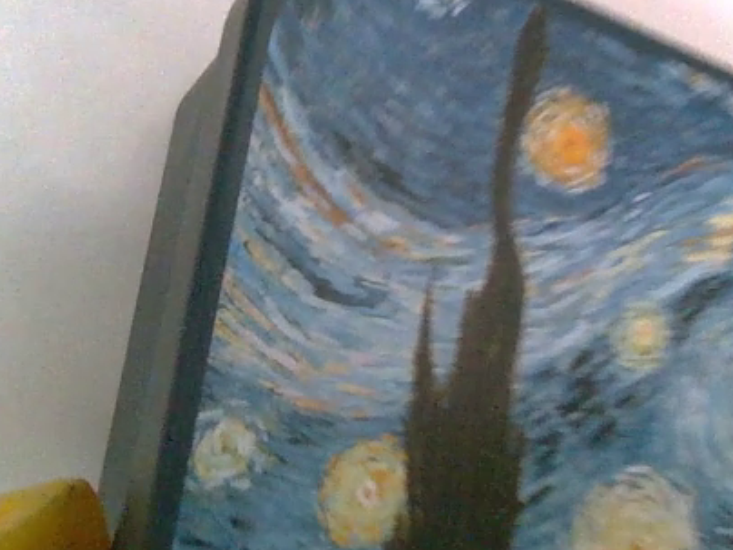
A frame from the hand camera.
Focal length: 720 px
How much distance separates the camera from pixel (263,144)? Answer in inches.
About 3.3in.
Which would the camera see as farther away: pixel (342,280) or pixel (51,465)?
Pixel (51,465), I'd say.
Please give distance of pixel (342,280) from pixel (51,465). Answer in inches.
The distance is about 3.1in.
between pixel (19,89) and pixel (49,492) which is further from camera
Pixel (19,89), I'd say.
